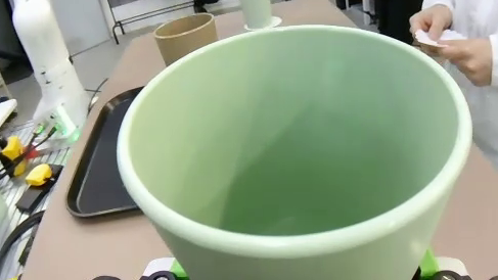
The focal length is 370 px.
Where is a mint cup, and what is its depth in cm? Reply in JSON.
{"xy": [291, 156], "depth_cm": 13.7}
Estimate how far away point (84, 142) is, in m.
0.567
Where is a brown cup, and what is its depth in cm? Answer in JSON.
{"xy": [180, 36], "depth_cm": 44.5}
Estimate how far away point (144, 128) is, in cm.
9.0
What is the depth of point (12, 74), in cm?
383.6
